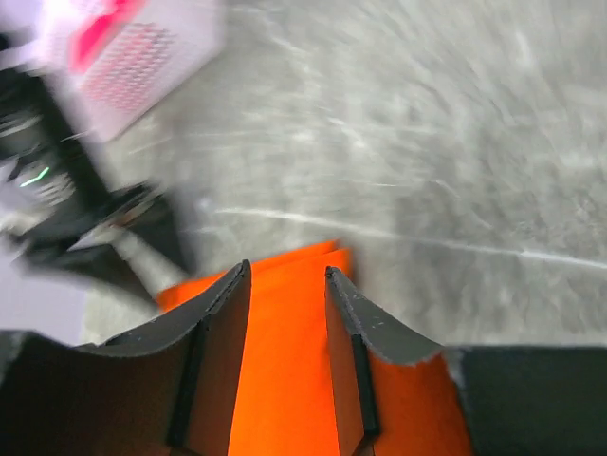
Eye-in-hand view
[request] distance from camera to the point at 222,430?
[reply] About 4.0 inches from the camera.
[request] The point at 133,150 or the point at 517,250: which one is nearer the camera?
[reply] The closer one is the point at 517,250.
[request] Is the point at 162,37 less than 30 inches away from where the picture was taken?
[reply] Yes.
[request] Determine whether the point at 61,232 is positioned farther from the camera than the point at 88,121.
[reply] No.
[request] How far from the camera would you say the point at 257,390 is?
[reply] Looks like 10.3 inches.
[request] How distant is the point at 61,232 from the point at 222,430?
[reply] Approximately 10.3 inches.
